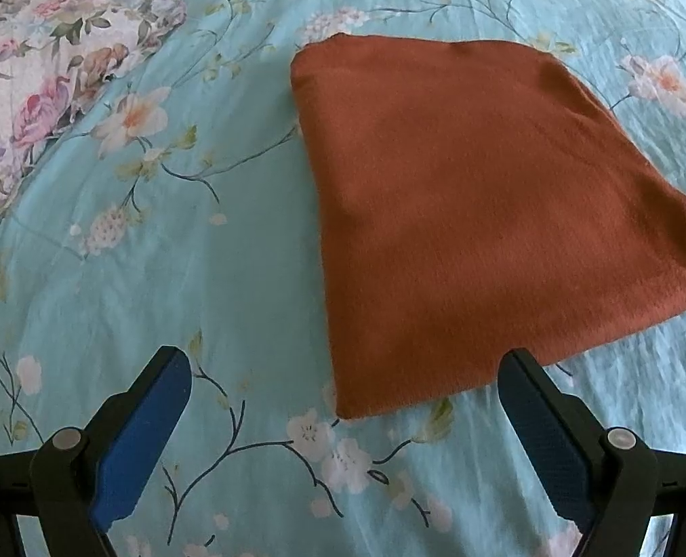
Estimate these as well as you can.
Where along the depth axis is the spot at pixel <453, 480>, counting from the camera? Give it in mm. About 181 mm
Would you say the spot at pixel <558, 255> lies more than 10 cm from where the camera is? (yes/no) Yes
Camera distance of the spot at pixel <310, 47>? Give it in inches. About 13.5 in
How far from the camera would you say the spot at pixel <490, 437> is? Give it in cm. About 19.0 cm
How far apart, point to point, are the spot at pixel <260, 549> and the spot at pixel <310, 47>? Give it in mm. About 385 mm
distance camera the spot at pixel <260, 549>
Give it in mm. About 175 mm
